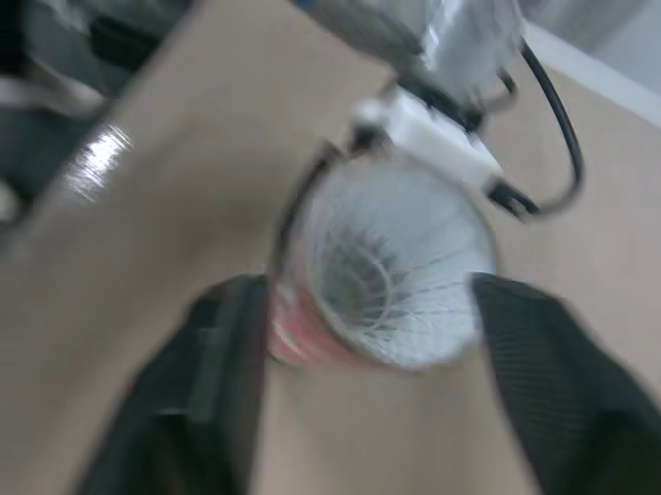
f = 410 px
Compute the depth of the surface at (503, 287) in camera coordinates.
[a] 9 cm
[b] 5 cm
[a] 9 cm
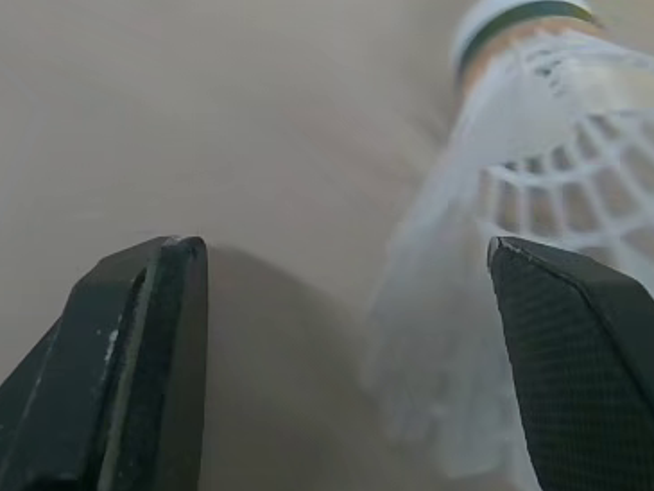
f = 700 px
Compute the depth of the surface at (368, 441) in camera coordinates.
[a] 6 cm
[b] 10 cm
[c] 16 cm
[b] 10 cm
